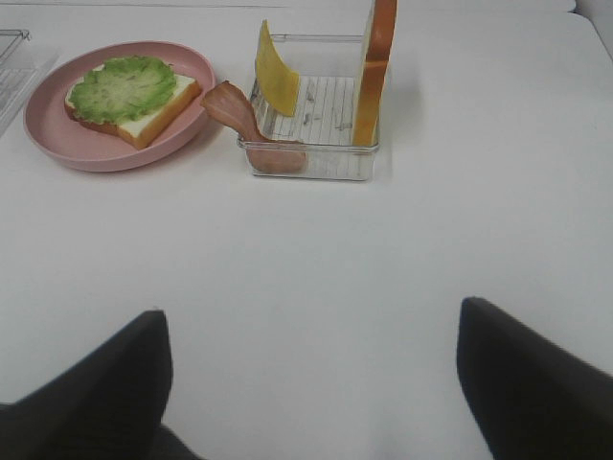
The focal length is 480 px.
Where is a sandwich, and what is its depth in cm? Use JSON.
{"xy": [128, 98], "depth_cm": 52.2}
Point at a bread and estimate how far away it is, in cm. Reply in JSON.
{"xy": [381, 19], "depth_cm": 40.1}
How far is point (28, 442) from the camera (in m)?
0.07
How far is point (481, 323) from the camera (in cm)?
10.5
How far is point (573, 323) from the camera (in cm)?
36.7
